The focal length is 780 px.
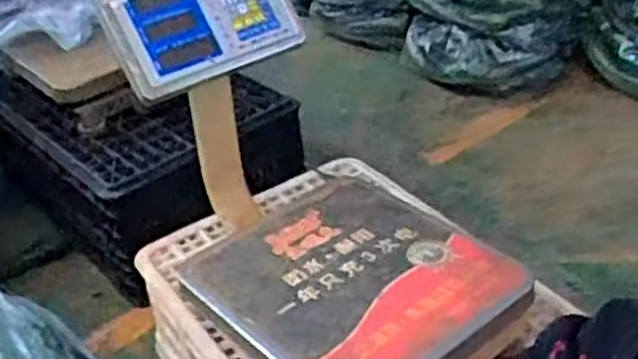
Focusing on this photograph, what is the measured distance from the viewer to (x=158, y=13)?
3.045 ft

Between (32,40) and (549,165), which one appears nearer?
(32,40)

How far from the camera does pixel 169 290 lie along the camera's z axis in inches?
42.97

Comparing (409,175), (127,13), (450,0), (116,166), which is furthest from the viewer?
(450,0)

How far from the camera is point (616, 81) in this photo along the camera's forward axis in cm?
178.7

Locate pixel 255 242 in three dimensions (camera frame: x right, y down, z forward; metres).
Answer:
(-0.082, 0.081, 1.009)

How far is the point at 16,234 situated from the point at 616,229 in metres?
1.097

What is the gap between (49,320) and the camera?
87.7cm

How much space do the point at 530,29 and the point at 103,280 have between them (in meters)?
1.088

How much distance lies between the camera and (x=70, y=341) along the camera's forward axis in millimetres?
863

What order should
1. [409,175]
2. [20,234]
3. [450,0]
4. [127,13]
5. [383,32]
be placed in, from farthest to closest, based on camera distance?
[383,32] → [450,0] → [409,175] → [20,234] → [127,13]

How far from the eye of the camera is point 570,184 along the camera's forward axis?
59.79 inches

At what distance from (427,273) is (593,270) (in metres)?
0.520

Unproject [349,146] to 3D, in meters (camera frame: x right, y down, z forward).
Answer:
(0.067, -0.074, 1.719)

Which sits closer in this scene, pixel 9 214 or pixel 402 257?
pixel 402 257

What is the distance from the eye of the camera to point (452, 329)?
2.776 feet

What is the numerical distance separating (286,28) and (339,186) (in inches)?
9.52

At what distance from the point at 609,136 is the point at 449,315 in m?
0.960

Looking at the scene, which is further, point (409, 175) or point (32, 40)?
point (409, 175)

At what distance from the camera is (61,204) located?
1.402 m

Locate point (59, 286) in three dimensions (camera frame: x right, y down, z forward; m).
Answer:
(-0.469, 0.193, 1.423)

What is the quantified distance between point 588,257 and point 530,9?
26.70 inches

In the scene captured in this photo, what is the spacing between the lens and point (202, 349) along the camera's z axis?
3.273 ft
